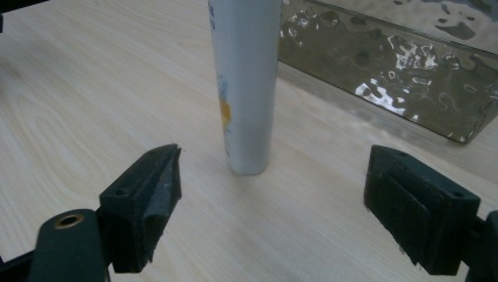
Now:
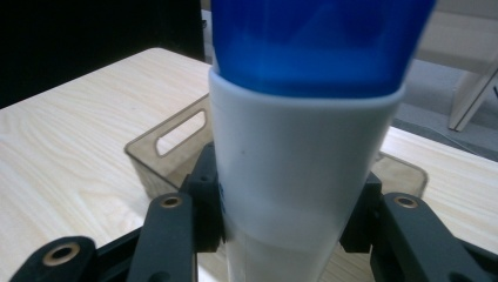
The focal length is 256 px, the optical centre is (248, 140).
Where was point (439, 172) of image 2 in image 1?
out of view
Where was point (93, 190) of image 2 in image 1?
[191, 43]
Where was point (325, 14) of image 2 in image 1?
out of view
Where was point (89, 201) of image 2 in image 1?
[190, 49]
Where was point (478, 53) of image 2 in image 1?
out of view
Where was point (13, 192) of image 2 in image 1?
[118, 41]
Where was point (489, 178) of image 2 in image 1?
out of view
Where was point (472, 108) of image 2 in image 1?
out of view
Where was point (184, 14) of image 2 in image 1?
out of view
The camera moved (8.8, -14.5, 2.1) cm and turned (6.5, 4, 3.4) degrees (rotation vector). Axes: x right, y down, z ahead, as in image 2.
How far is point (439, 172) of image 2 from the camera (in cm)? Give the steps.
Match in image 1: out of view, so can't triangulate
Estimated depth ≈ 33.8 cm
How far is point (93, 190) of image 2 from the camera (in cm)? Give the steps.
Match in image 1: (191, 43)
Lens distortion: small
Corrected for the turn = (191, 43) rotated by (-6.5, -4, -3.4) degrees = (170, 77)
Parallax in y = 77 - 190 = -113 px
Pixels from centre = 77 - 140 = -63 px
Depth = (focal length · move down - pixels from centre · move ahead) / parallax = (256 · (-14.5) - (-63) · 2.1) / (-113) = (-3712 - (-132.3)) / (-113) = -3579.7 / (-113) = 31.7 cm
